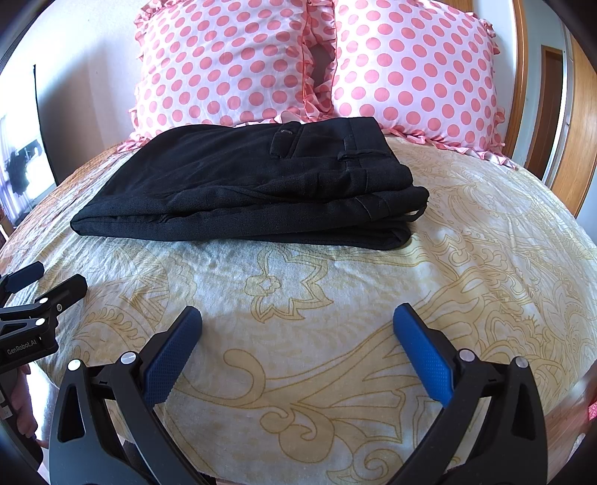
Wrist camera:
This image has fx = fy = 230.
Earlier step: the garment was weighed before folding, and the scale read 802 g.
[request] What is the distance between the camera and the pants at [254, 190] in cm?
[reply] 14.2 centimetres
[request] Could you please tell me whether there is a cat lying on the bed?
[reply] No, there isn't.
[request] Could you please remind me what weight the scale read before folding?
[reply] 802 g
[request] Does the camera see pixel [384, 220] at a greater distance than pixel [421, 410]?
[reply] yes
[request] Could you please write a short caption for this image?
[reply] Folded dark clothing on a patterned bed, seen from behind a gripper.
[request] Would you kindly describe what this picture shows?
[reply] A folded black garment lies on a bed with a gold-patterned cover and two polka-dot pillows, with dark gripper fingers with blue pads in the foreground.
